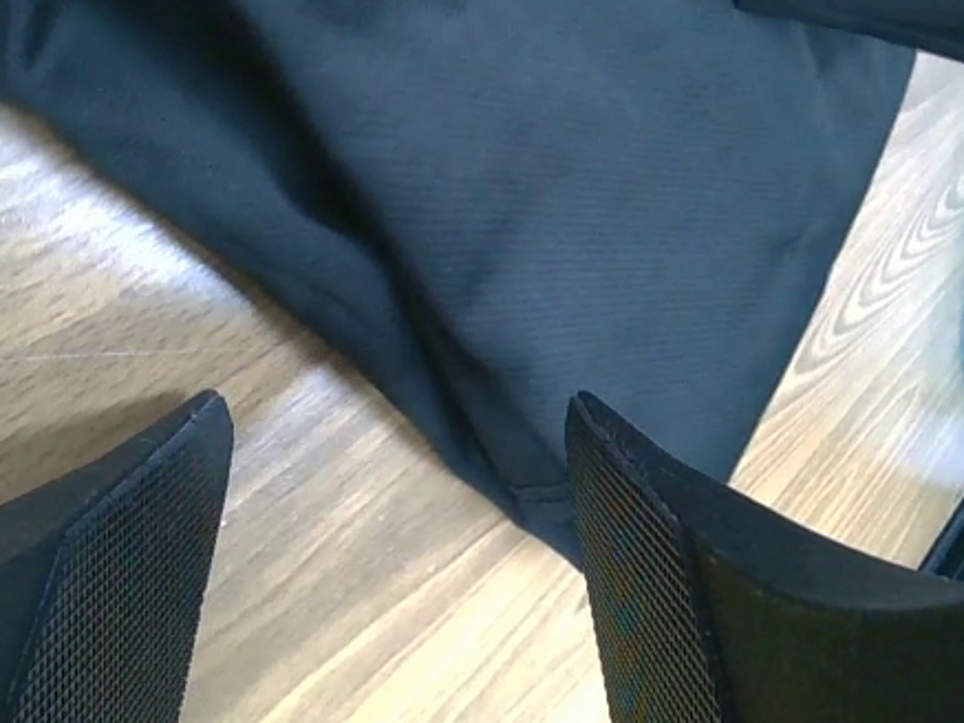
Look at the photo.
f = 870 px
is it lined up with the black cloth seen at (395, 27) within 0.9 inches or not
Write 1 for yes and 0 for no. 0
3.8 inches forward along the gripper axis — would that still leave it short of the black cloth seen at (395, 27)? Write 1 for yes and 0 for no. 0
